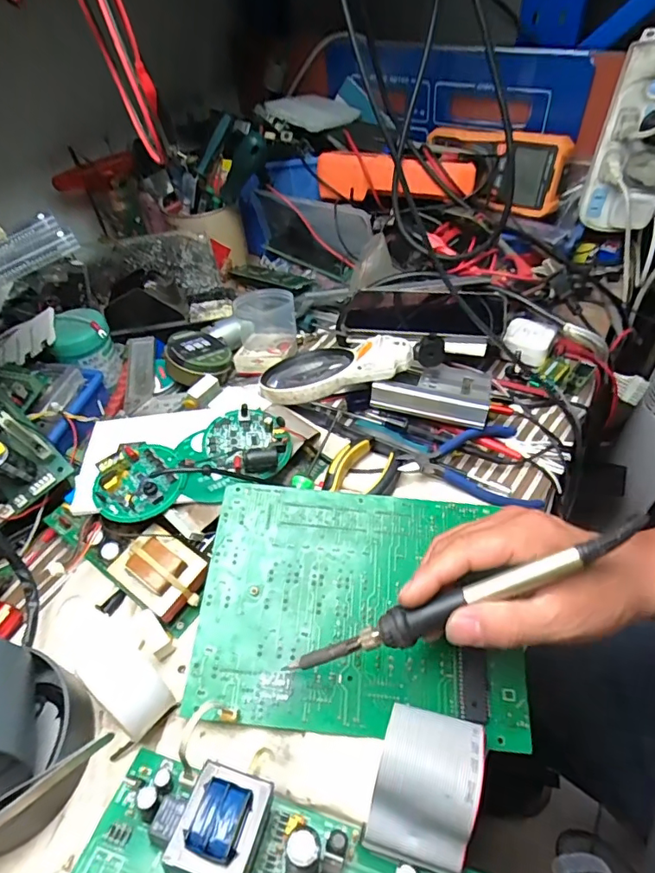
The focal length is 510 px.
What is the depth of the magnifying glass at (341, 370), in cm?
48.4
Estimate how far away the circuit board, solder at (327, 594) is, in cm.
35.3
